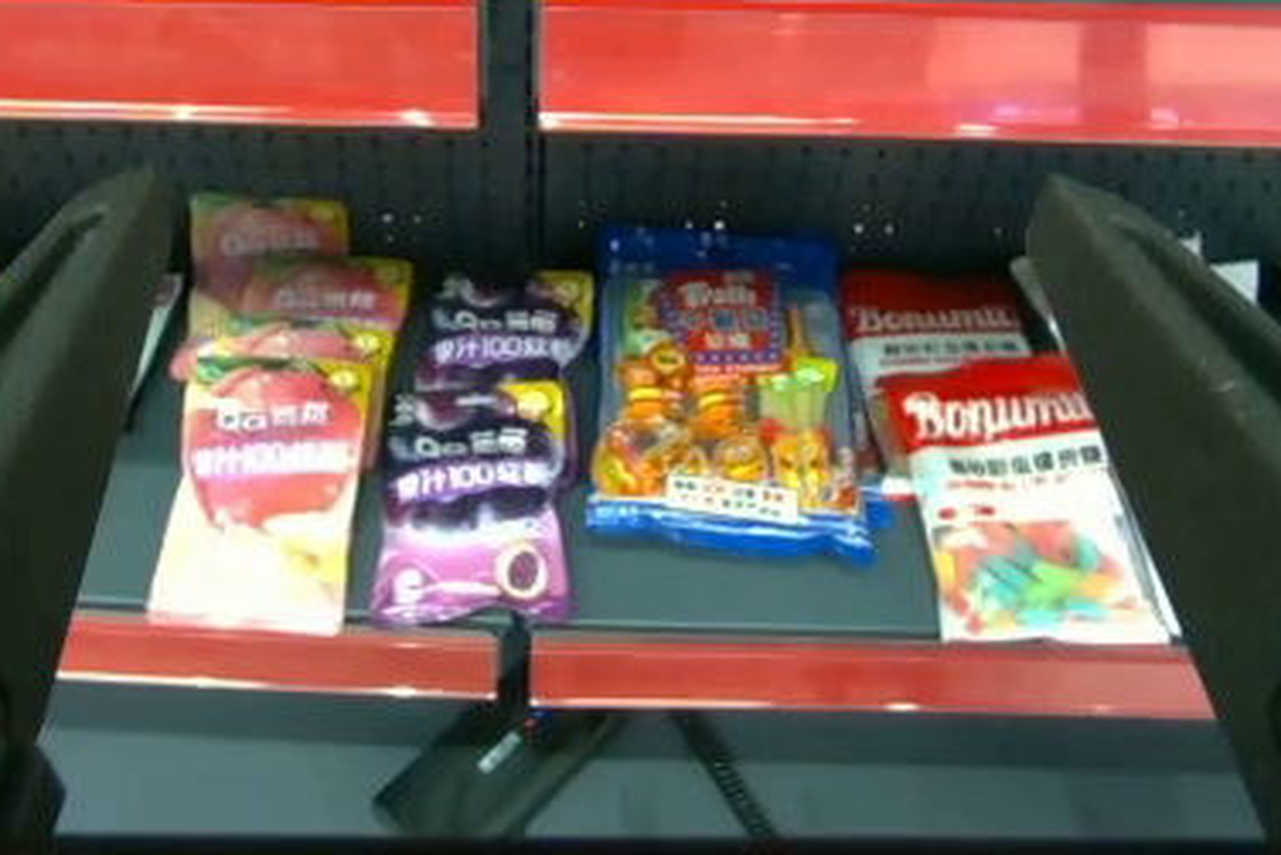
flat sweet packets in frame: yes
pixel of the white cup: not found
